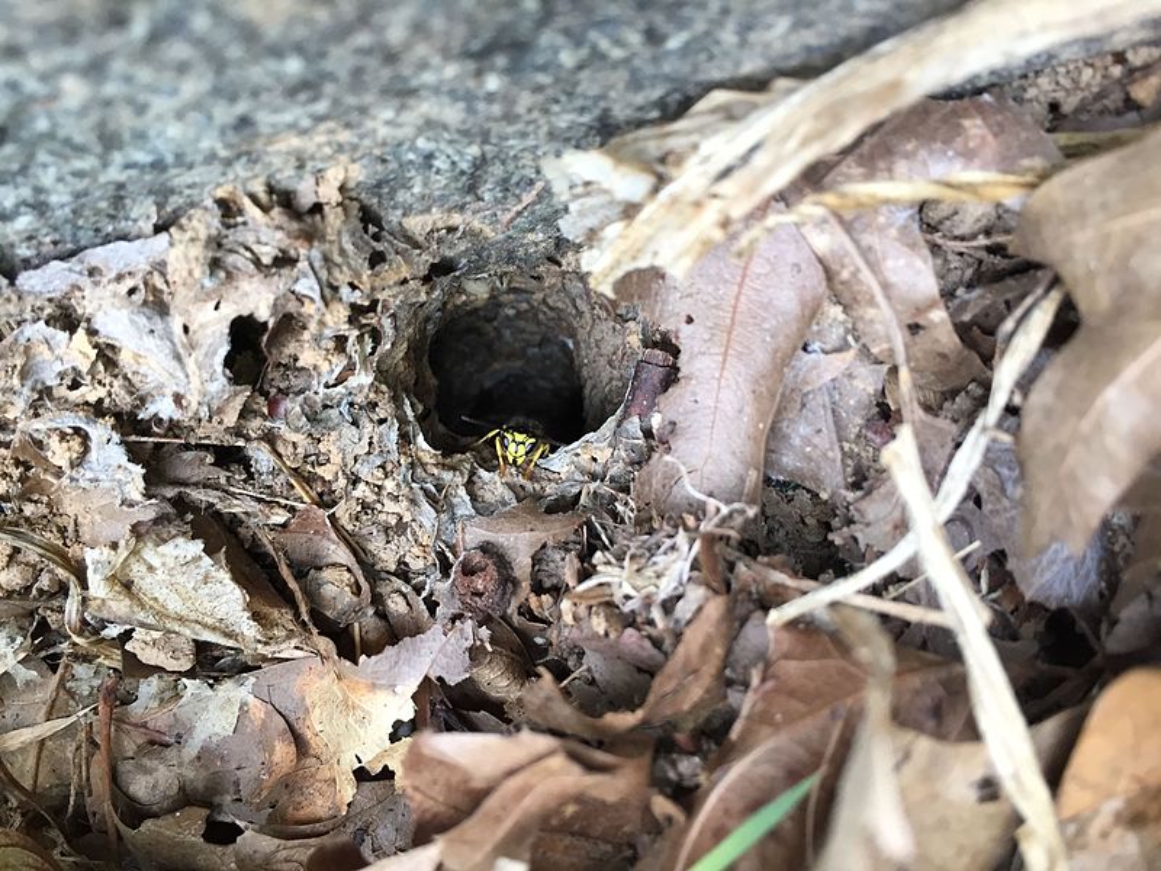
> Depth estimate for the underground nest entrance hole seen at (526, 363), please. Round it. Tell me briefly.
About 0.27 m.
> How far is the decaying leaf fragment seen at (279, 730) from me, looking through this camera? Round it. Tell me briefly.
It's roughly 0.21 m from the lens.
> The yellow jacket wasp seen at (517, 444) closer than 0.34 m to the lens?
Yes.
